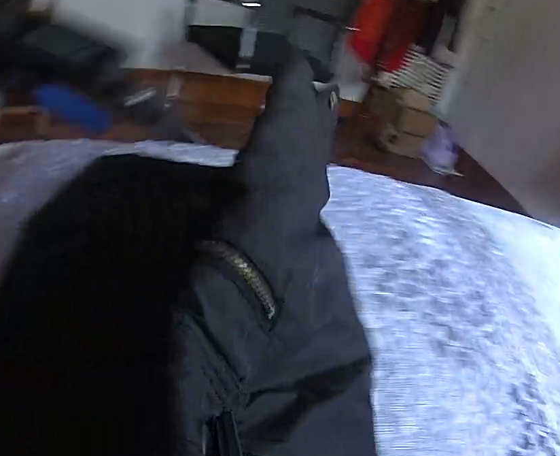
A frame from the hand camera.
Find the depth of the point at (3, 322). Measure in metres.
0.240
In terms of distance to the camera, which is greater: the point at (1, 187) or the point at (242, 0)?
point at (242, 0)
Next, the distance between the point at (399, 259) and the point at (482, 87). Measure in metres.
2.396
